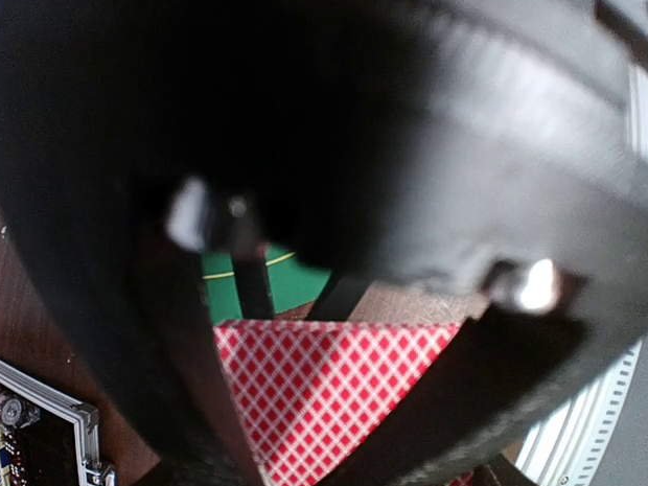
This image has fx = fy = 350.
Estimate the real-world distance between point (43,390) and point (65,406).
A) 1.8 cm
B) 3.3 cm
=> B
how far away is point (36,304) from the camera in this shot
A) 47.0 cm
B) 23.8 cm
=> B
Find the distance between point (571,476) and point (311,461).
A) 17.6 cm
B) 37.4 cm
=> B
